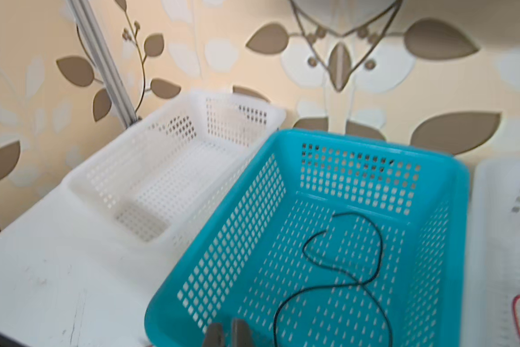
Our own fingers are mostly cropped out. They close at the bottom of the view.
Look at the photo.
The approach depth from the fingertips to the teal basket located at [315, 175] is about 37.9 centimeters.
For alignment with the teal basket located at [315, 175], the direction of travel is right.
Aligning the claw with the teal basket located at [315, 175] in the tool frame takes 15.0 centimeters right and 14.0 centimeters down.
